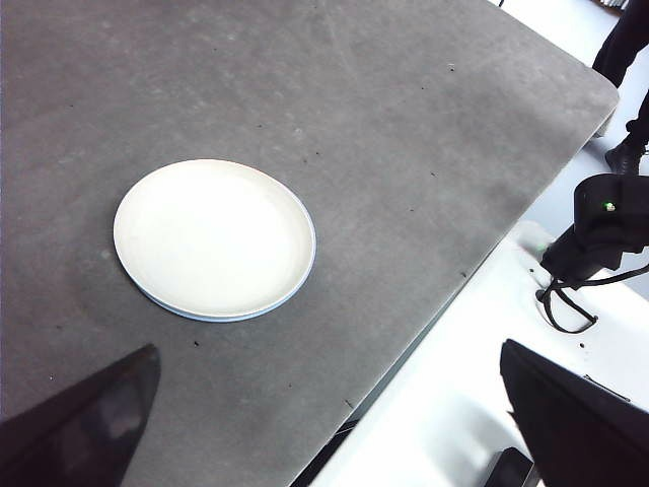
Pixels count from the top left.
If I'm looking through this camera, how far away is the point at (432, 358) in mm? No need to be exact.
497mm.
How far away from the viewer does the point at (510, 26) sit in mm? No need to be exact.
935mm.
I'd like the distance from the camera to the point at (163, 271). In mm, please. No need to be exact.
479mm.
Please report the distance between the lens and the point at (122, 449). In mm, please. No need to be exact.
104mm.
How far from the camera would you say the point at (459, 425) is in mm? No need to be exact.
465mm.
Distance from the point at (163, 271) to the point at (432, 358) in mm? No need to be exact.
299mm.
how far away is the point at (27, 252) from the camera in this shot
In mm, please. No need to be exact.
460mm.
